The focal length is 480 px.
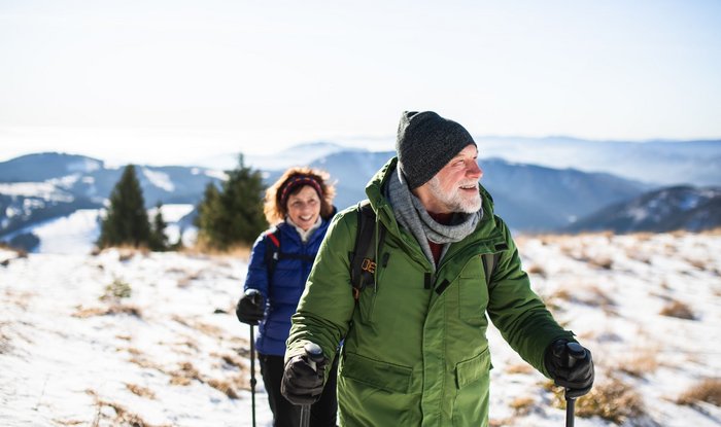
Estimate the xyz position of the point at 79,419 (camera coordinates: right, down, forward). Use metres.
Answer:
(-2.03, 1.49, 3.45)

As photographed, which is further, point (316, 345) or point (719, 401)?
point (719, 401)

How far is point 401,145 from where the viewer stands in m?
2.27

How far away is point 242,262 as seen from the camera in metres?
12.3

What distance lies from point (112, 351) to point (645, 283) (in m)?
10.2

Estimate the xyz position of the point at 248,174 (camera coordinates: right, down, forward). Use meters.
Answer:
(-4.14, -1.45, 17.67)

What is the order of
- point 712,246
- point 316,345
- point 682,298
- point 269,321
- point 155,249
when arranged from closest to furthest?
point 316,345
point 269,321
point 682,298
point 712,246
point 155,249

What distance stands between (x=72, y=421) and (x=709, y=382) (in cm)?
620

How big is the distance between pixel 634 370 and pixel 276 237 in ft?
15.3

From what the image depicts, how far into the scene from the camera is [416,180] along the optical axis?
218cm

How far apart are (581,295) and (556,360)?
26.0 feet

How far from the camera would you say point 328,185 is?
14.4 ft

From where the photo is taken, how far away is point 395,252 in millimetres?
2025

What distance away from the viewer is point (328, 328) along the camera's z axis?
2.09 meters

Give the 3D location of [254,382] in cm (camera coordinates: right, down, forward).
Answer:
(-89, 143, 404)

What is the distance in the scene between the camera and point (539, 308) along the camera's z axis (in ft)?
7.47

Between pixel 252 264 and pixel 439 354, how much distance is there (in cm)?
210

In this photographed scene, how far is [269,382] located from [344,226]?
1910mm

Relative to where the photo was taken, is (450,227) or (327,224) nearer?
(450,227)

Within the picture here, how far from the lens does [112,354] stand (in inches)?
208

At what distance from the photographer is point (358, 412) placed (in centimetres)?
208

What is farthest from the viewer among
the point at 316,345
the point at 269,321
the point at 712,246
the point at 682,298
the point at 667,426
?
the point at 712,246

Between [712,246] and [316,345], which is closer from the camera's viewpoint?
[316,345]
